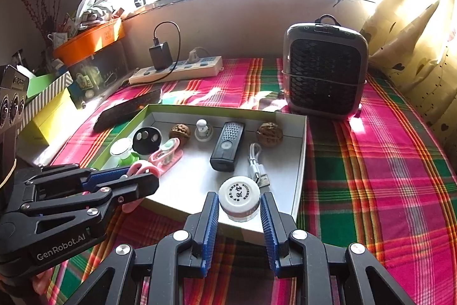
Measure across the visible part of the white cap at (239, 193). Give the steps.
Real size ≈ 3.0 cm
Opposite edges: (239, 176), (239, 221)
Apparent size = 221 - 176 = 45 px
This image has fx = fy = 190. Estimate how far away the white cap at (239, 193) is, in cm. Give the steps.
Distance = focal length * real size / apparent size = 190 * 3.0 / 45 = 12.7 cm
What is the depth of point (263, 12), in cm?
42.4
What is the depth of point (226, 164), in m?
0.20
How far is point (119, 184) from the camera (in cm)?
11.9
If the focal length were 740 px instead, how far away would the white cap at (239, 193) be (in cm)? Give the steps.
Distance = focal length * real size / apparent size = 740 * 3.0 / 45 = 49.3 cm
